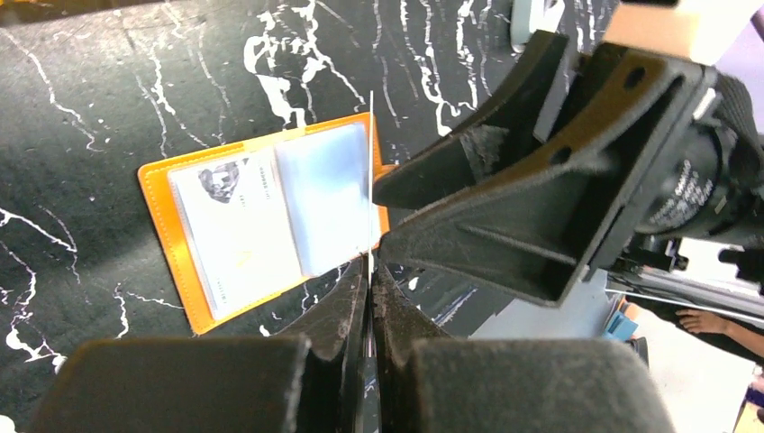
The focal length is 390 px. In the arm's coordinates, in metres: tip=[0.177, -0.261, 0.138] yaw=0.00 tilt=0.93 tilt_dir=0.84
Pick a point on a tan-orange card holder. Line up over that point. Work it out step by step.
Tan-orange card holder: pixel (152, 173)
Where the gripper would land: (244, 216)
Error right in the picture ≈ -0.045 m
Error up in the picture ≈ 0.028 m
Picture right, in the arm's axes = (cos(yaw), sin(yaw)) = (cos(0.00), sin(0.00)) = (1.000, 0.000)
Picture up, in the arm's axes = (-sin(yaw), cos(yaw)) = (0.000, 1.000)
Move = error right × picture right + error up × picture up = -0.045 × (1.000, 0.000) + 0.028 × (0.000, 1.000) = (-0.045, 0.028) m
New position = tip + move = (0.177, -0.261) + (-0.045, 0.028) = (0.132, -0.233) m
Distance to move = √((-0.045)² + 0.028²) = 0.053 m
Already lined up (within 0.02 m)? 0.053 ≥ 0.02, so no
